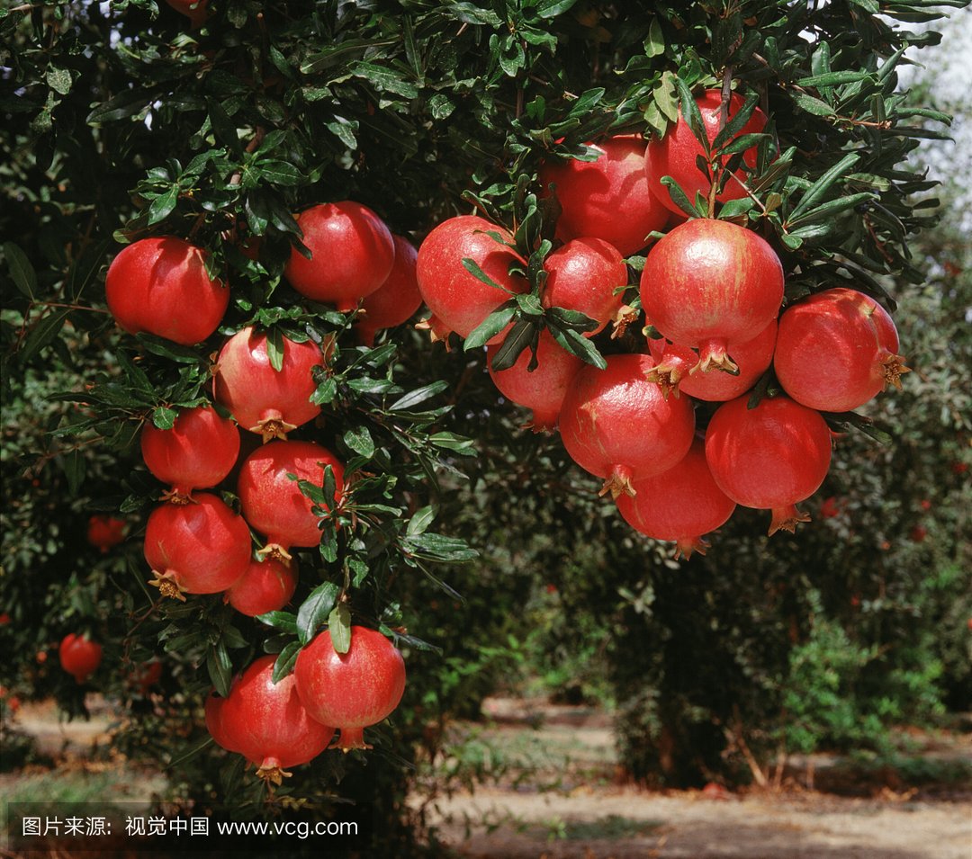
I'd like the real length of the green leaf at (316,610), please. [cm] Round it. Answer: 5 cm
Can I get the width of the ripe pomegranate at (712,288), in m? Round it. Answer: 0.09 m
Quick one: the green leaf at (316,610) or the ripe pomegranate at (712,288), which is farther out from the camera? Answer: the green leaf
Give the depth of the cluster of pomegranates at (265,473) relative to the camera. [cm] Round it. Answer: 106 cm
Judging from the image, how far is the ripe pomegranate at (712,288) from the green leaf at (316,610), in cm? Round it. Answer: 38 cm
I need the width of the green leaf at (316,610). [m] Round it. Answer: 0.02 m
